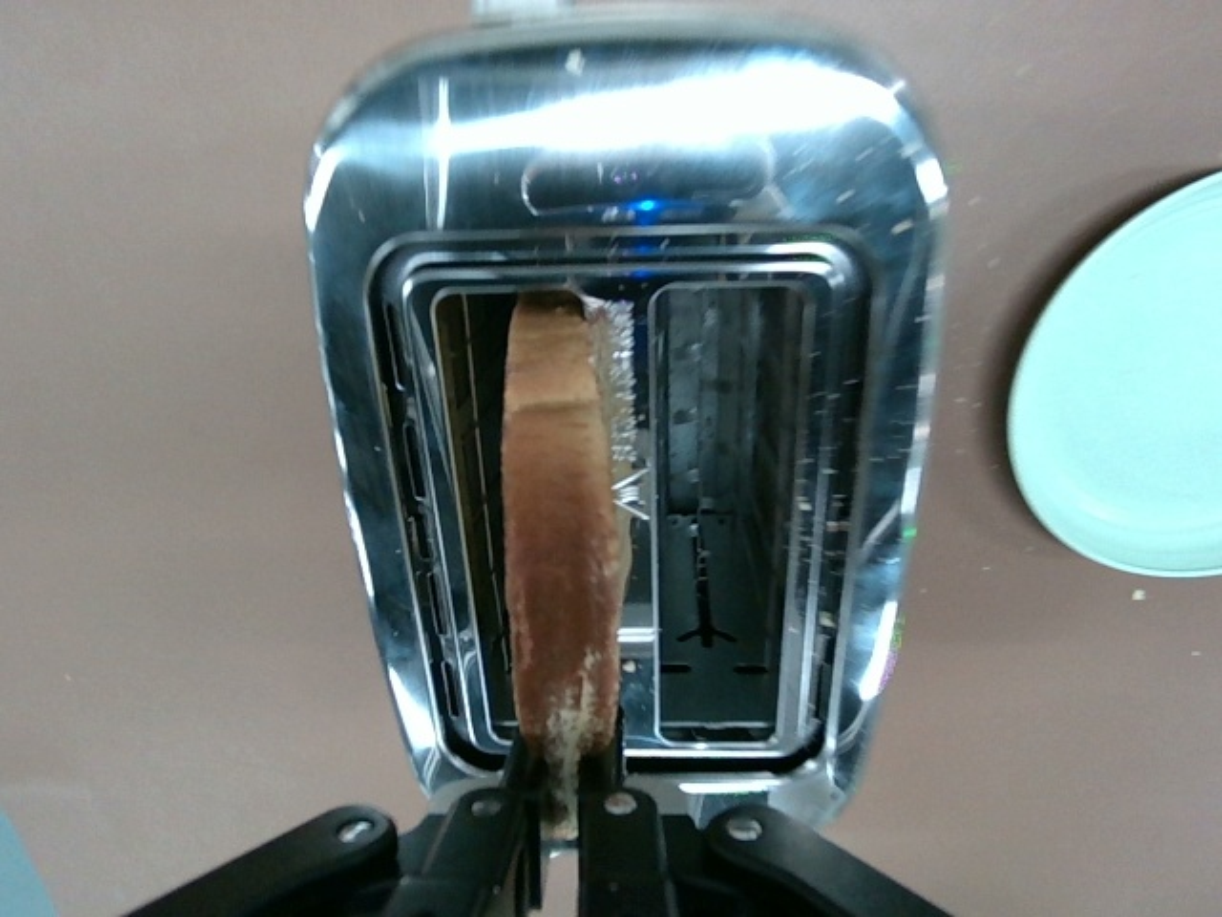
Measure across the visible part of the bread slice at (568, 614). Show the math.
Actual size ≈ 11.5 cm
Endpoints: (568, 289), (568, 820)
Size in the image = 820 − 289 = 531 px
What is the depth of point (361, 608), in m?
0.438
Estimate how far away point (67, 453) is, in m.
0.406
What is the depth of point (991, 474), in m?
0.383
